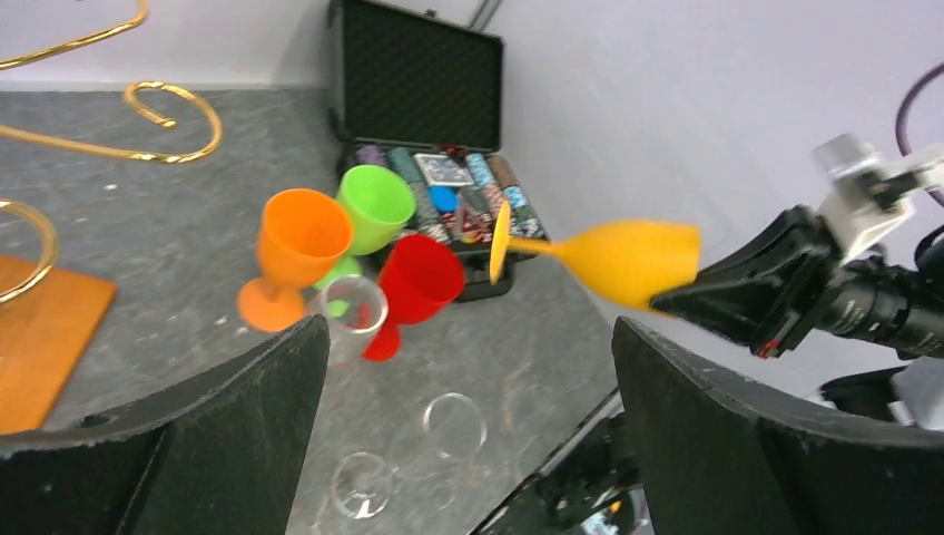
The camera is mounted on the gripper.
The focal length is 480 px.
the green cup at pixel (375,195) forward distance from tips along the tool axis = 34 cm
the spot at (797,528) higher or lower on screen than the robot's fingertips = Lower
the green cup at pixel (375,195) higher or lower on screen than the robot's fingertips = Higher
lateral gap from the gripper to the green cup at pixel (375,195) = Left by 12 cm
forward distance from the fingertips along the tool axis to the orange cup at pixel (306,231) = 27 cm
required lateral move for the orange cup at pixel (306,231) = Left
